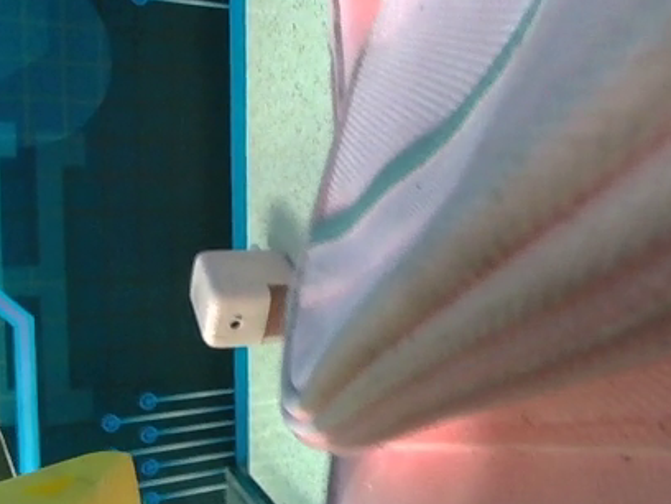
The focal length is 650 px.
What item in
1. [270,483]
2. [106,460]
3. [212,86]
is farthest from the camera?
[212,86]

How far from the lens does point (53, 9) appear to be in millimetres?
629

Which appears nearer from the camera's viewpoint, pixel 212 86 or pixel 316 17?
pixel 316 17

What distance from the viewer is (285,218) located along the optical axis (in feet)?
1.820

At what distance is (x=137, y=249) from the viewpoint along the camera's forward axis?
26.83 inches

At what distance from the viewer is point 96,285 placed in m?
0.665

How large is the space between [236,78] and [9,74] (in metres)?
0.222

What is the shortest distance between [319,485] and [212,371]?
258 millimetres

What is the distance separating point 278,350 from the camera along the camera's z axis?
0.584 meters

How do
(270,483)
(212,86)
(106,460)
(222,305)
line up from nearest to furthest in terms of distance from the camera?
(106,460) → (222,305) → (270,483) → (212,86)

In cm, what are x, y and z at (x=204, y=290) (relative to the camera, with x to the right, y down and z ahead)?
(-10.1, 3.0, 49.7)

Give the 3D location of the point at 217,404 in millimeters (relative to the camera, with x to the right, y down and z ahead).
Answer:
(-133, 172, 733)

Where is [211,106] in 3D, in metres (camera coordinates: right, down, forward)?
(-0.137, -0.161, 0.707)

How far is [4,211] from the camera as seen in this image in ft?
2.043

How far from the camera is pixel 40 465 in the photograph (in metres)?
0.654

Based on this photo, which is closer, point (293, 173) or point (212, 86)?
point (293, 173)

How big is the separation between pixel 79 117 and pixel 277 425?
36.3 centimetres

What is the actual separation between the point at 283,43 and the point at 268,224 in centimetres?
16.0

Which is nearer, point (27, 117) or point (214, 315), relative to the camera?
point (214, 315)

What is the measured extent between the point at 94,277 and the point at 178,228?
0.330 feet

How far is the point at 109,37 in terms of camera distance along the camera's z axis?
0.654m

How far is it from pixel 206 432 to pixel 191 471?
0.046 m

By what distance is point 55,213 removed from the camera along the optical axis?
0.643 m
